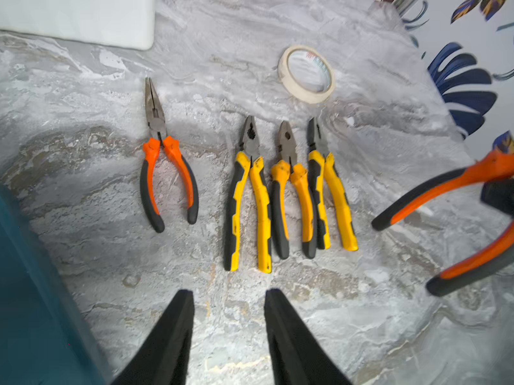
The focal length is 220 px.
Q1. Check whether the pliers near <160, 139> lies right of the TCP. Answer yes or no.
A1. No.

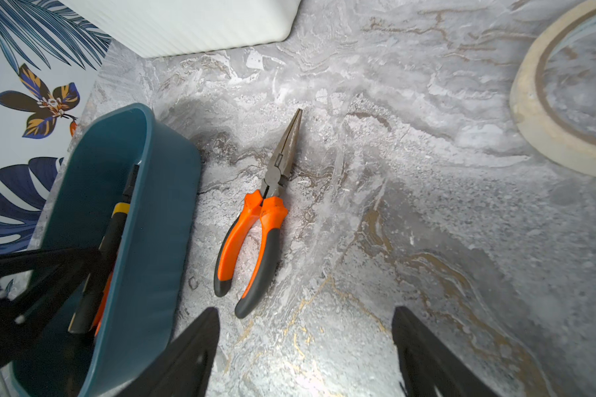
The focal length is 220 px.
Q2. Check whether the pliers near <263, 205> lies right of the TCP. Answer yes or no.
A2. No.

